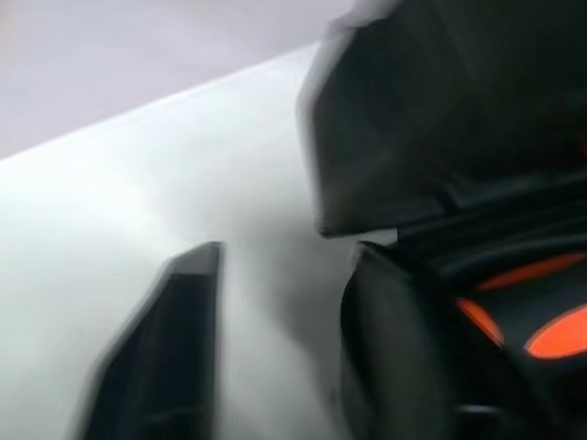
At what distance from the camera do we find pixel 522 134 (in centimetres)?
8.3

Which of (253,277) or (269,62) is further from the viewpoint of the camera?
(269,62)

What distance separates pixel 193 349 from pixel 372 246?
0.044m

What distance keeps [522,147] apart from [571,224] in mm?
21

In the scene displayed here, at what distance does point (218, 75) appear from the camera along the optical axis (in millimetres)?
194

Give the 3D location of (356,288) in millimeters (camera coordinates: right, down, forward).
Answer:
(11, 13, 99)

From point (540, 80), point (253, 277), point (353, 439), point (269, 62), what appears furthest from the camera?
point (269, 62)

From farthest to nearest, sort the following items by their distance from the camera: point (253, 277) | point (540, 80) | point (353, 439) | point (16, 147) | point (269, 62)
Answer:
point (269, 62)
point (16, 147)
point (253, 277)
point (353, 439)
point (540, 80)

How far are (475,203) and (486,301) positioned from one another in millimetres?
18

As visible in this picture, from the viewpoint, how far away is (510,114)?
0.263ft

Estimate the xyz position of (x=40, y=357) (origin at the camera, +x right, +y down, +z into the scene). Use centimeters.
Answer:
(-5.4, 2.9, 10.6)

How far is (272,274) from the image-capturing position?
0.123 meters

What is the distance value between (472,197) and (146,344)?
64 millimetres

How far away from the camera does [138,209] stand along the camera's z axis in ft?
0.457

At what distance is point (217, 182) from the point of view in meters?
0.146

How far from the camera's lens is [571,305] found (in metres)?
0.098

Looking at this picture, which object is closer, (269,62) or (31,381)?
(31,381)

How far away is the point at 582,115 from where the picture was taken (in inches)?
3.12

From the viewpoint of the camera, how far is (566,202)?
10.0 cm

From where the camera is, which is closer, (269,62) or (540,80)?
(540,80)

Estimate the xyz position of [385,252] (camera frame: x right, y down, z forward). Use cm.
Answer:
(1.6, 0.6, 9.5)

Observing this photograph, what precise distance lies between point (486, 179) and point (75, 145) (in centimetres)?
12.3

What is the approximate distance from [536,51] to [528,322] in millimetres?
47
